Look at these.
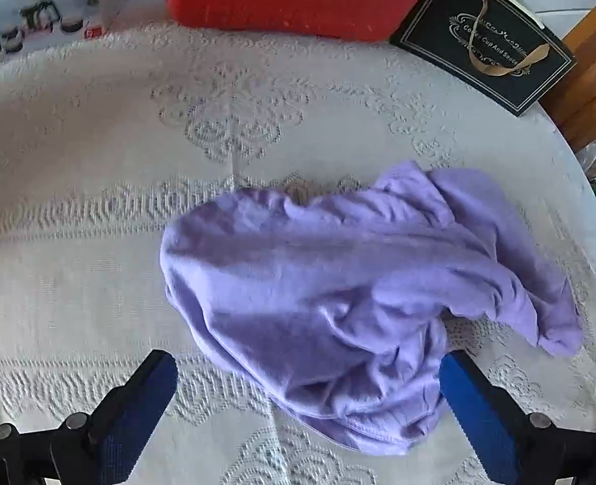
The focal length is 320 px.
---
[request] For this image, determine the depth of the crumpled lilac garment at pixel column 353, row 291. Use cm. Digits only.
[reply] 18.3
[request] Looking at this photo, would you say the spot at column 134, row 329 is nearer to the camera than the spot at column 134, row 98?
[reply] yep
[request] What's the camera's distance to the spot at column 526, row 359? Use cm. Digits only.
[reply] 23.3
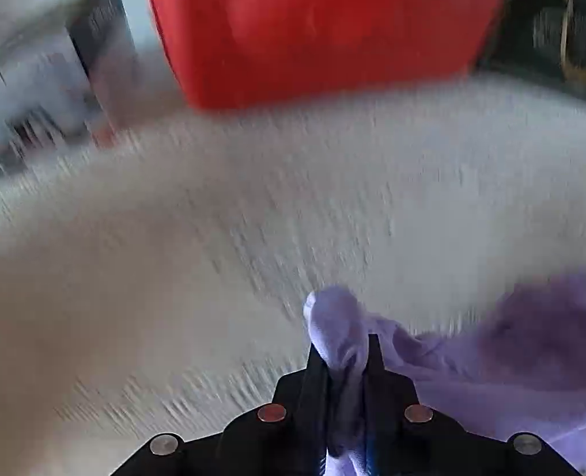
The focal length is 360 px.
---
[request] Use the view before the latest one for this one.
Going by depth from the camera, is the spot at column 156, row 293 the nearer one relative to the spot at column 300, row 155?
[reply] yep
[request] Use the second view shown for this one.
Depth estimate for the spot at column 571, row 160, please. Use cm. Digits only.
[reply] 25.9
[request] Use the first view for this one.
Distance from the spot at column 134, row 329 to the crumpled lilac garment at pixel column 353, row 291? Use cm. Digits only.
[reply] 13.4
